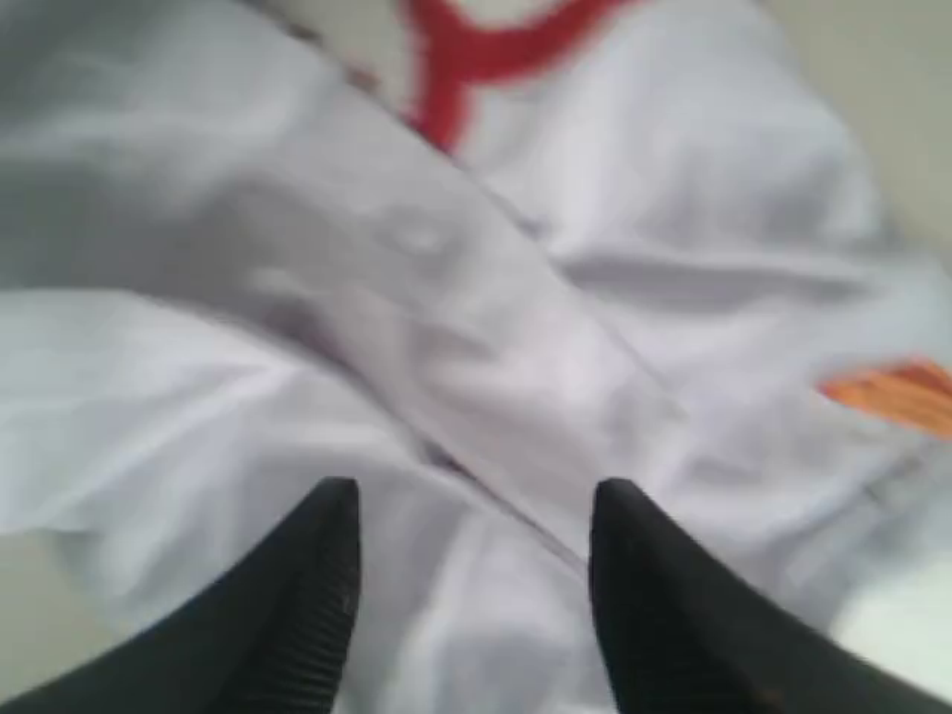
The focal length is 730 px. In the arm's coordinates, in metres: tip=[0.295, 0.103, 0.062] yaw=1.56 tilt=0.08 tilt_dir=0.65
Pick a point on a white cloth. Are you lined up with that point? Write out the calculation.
White cloth: at (490, 342)
Spot straight below the gripper: (455, 335)
Error right in the picture ≈ 0.009 m
Error up in the picture ≈ -0.002 m
Picture right, in the arm's axes = (cos(yaw), sin(yaw)) = (cos(1.56), sin(1.56)) = (0.011, 1.000)
Picture up, in the arm's axes = (-sin(yaw), cos(yaw)) = (-1.000, 0.011)
Move = error right × picture right + error up × picture up = 0.009 × (0.011, 1.000) + (-0.002) × (-1.000, 0.011) = (0.002, 0.009) m
Target = tip + move = (0.295, 0.103) + (0.002, 0.009) = (0.297, 0.112) m
Length of the move = √(0.002² + 0.009²) = 0.009 m
Lined up (within 0.02 m)? 0.009 < 0.02, so yes
